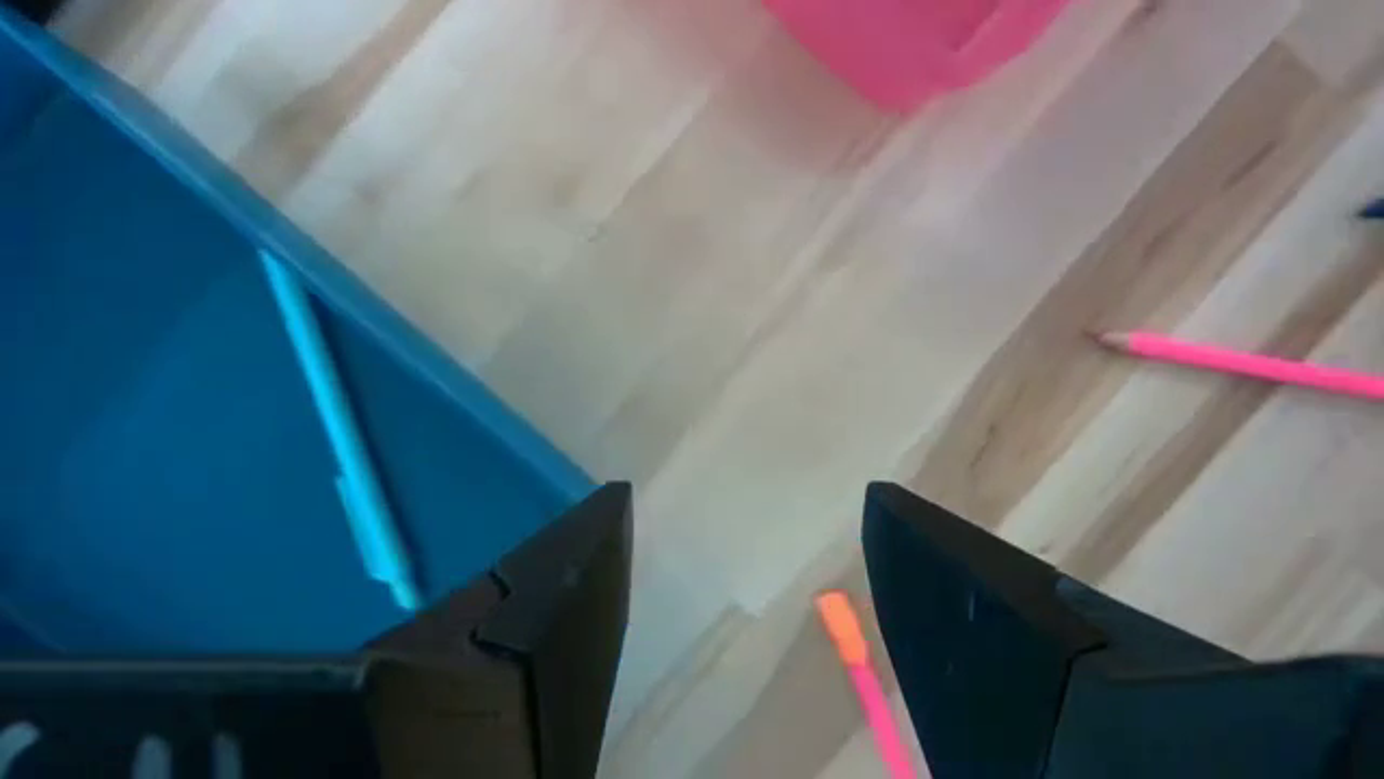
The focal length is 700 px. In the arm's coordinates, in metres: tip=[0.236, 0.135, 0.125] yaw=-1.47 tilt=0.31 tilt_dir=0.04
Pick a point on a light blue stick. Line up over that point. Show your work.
Light blue stick: at (336, 433)
Spot straight below the gripper: (720, 437)
Error right in the picture ≈ -0.131 m
Error up in the picture ≈ 0.003 m
Picture right, in the arm's axes = (cos(yaw), sin(yaw)) = (cos(-1.47), sin(-1.47)) = (0.101, -0.995)
Picture up, in the arm's axes = (-sin(yaw), cos(yaw)) = (0.995, 0.101)
Move = error right × picture right + error up × picture up = -0.131 × (0.101, -0.995) + 0.003 × (0.995, 0.101) = (-0.010, 0.131) m
New position = tip + move = (0.236, 0.135) + (-0.010, 0.131) = (0.226, 0.266) m
Distance to move = √((-0.010)² + 0.131²) = 0.131 m
Lined up to begin with (within 0.02 m)? 0.131 ≥ 0.02, so no
